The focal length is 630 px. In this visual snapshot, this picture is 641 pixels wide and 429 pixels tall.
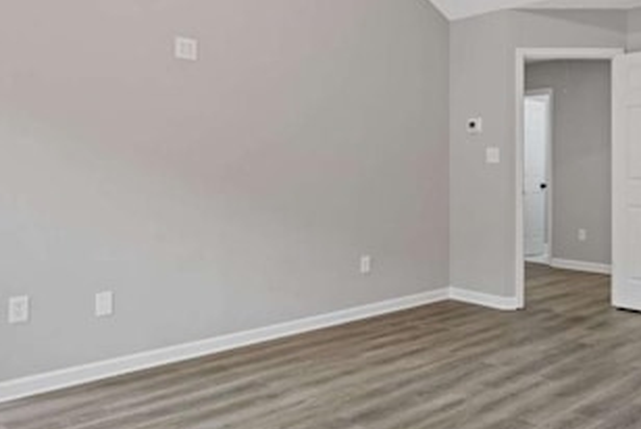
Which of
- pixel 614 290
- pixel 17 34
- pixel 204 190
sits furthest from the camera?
pixel 614 290

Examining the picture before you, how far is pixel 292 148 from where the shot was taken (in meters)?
4.34

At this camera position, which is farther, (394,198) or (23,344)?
(394,198)

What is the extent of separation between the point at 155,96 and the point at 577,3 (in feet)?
10.0

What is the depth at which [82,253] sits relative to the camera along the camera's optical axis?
3.58 meters

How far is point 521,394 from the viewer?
3.04 m

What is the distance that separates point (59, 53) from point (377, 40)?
2241 mm

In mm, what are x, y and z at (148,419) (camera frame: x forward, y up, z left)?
(3057, -905, 733)

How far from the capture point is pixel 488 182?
496cm

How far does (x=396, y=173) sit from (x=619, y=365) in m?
2.23

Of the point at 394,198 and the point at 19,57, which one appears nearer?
the point at 19,57

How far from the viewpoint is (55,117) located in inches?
136

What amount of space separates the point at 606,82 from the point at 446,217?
2.72 metres

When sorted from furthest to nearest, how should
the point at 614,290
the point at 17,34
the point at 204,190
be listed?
the point at 614,290 → the point at 204,190 → the point at 17,34

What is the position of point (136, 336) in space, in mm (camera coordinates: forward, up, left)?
(3785, -664, 984)

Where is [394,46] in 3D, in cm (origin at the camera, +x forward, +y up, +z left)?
(485, 133, -60)

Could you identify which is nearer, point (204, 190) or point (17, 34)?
point (17, 34)

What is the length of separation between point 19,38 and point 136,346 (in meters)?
1.72

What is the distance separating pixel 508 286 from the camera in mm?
4849

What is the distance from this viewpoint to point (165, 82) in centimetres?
377

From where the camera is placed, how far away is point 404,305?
501cm

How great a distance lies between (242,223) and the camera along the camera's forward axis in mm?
4137

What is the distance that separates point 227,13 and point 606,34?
2890 millimetres
